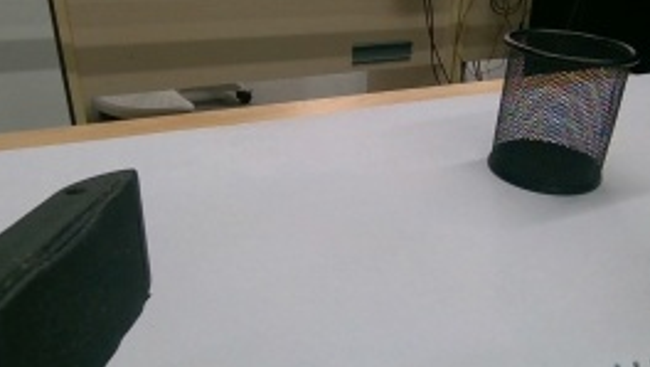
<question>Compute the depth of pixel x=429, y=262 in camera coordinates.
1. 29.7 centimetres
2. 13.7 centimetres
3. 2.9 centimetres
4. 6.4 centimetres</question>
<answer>1</answer>
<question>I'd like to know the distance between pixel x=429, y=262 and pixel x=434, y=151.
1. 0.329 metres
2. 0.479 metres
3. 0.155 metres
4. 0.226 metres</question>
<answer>3</answer>
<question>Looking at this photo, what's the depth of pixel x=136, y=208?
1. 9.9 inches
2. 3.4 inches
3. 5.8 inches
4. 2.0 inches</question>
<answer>2</answer>
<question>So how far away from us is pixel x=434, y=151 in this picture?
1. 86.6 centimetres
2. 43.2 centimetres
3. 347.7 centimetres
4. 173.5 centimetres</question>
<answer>2</answer>
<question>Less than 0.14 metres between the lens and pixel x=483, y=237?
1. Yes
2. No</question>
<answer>2</answer>
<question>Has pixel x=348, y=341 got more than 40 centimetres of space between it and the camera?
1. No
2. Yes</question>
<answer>1</answer>
